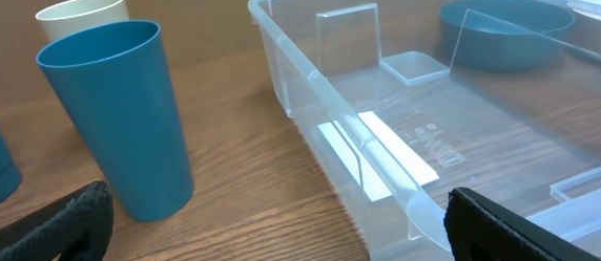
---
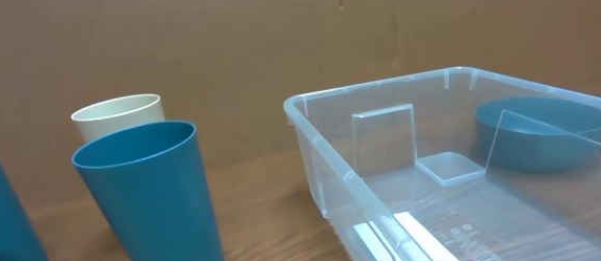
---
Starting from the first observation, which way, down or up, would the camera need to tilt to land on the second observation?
Up.
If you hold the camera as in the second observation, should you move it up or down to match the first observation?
Down.
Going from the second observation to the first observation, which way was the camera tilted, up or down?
Down.
